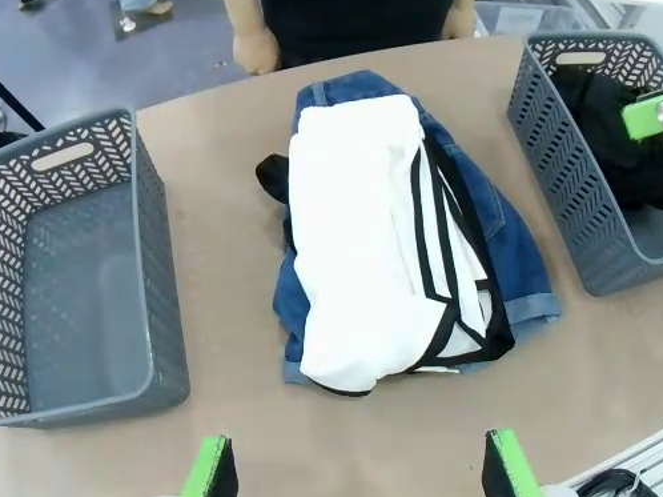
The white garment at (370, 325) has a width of 158 mm.
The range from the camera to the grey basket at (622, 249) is 410 mm.
